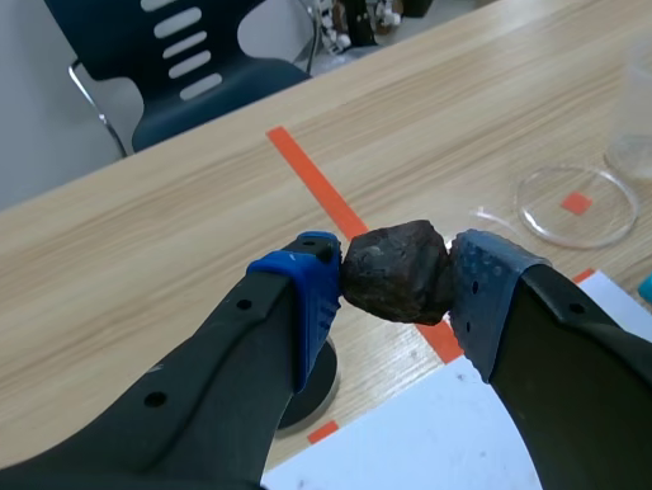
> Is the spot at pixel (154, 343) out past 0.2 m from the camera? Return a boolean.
True
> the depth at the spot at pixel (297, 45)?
It's about 146.6 cm away.
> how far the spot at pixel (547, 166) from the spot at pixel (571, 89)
Just about 12.7 cm.
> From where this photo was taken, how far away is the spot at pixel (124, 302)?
About 41.5 cm.
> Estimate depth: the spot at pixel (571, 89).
50.3 cm.
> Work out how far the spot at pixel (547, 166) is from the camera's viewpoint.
It's about 43.5 cm away.
